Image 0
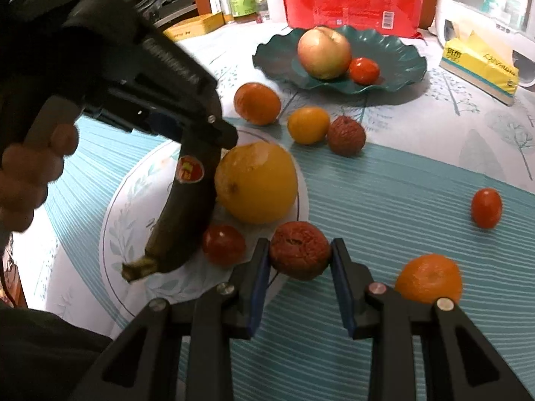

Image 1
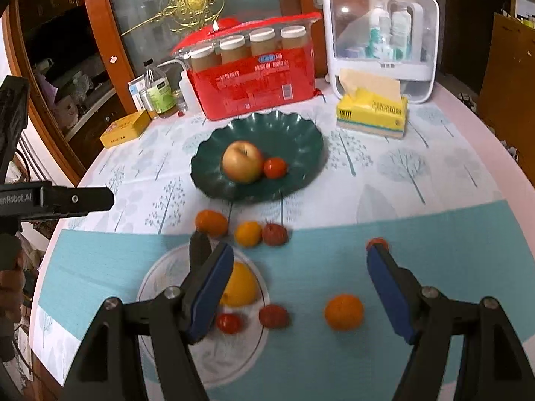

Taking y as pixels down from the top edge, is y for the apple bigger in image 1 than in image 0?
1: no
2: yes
2
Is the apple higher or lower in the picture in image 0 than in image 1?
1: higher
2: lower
1
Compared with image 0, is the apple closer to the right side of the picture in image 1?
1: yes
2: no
2
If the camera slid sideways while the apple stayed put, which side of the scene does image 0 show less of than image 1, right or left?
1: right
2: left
1
